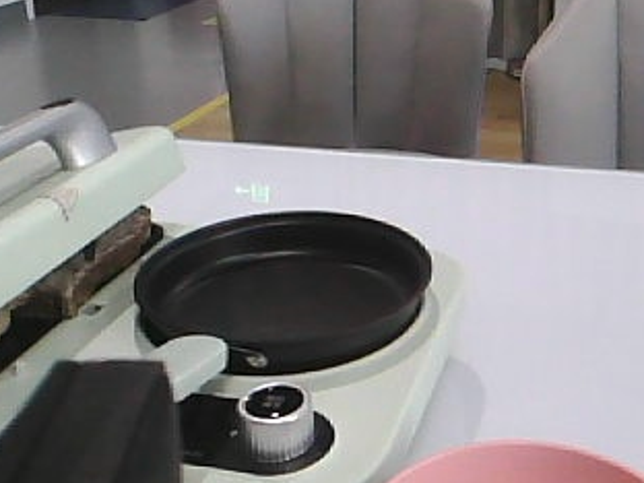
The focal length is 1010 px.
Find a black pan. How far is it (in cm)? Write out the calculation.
Pixel: (302, 292)
Endpoints: (135, 293), (422, 293)
Size in pixels = 422 - 135 = 287 px
True size ~ 15.4 cm
Distance from the camera = focal length * true size / size in pixels = 1010 * 15.4 / 287 = 54.2 cm
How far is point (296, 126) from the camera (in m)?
1.897
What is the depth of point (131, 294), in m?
0.581
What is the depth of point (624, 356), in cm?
62.5
